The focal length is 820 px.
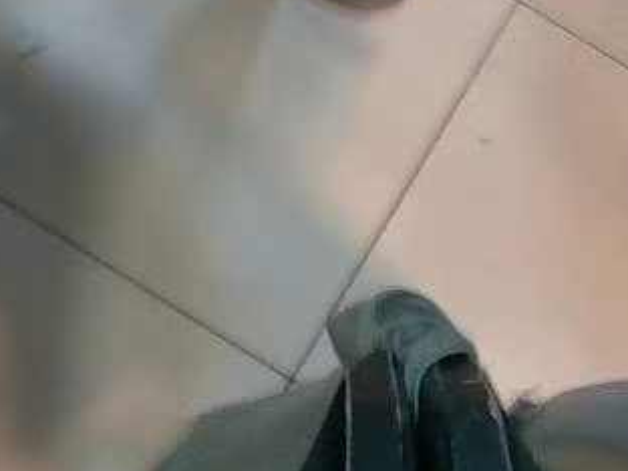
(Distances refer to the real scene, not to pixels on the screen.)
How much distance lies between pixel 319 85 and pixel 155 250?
0.269 m

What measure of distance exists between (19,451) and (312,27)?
0.567 metres

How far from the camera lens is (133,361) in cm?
83.0

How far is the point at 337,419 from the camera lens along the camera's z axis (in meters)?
0.091

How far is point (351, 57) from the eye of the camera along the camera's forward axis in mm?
971

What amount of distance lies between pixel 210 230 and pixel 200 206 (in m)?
0.029

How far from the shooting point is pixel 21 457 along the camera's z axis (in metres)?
0.798

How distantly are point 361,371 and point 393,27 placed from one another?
94.2cm

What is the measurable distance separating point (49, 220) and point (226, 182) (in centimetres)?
18.8

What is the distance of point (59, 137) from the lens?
2.926ft

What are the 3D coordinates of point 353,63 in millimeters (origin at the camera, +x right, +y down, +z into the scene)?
(47, -203, 968)

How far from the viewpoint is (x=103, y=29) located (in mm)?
939

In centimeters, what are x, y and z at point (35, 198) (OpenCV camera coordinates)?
(-29.1, -3.9, 87.1)

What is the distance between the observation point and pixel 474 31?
39.90 inches

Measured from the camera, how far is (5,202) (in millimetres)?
869

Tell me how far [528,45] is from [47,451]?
2.399ft

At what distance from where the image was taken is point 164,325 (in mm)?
841

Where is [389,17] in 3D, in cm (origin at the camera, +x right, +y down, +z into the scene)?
(9.3, -26.7, 100.3)
